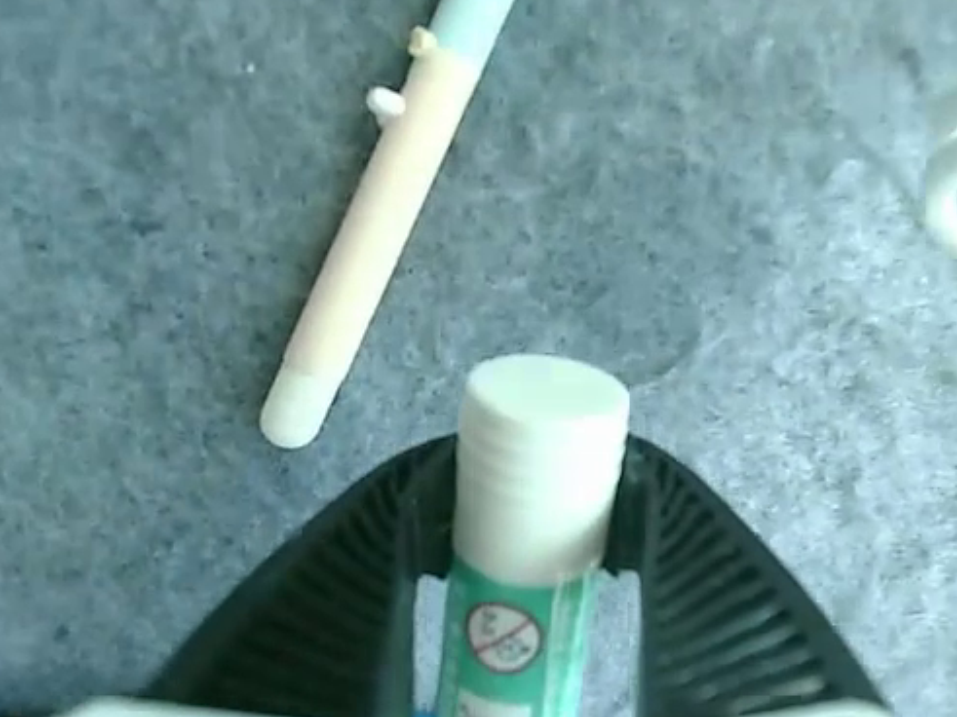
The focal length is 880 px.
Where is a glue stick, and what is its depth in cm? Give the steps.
Location: (542, 408)
Opposite edges: (454, 553), (598, 564)
Size in the image = √((598 − 454)² + (564 − 553)²) = 144 px
Physical size ≈ 1.9 cm
Depth = focal length × physical size ÷ size in the image = 880 × 1.9 ÷ 144 = 11.6 cm
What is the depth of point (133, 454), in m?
0.167
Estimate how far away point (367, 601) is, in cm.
9.3
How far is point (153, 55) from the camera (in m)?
0.159
